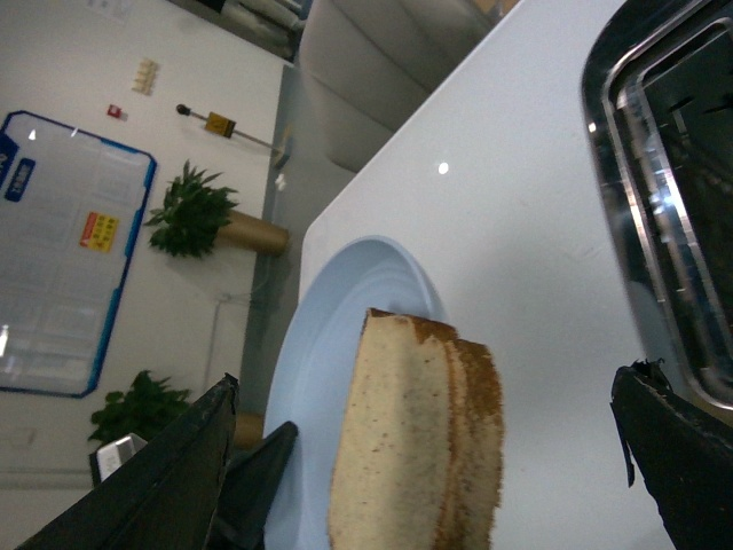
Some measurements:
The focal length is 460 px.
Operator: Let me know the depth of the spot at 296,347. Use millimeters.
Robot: 330 mm.
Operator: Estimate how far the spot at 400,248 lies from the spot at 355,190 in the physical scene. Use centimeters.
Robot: 69.2 cm.
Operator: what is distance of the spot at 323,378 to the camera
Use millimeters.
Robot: 314 mm.
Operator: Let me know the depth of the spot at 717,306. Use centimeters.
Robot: 16.5 cm.
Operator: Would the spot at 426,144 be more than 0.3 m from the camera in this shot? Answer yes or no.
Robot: Yes.
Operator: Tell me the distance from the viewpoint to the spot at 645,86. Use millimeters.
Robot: 217 mm.
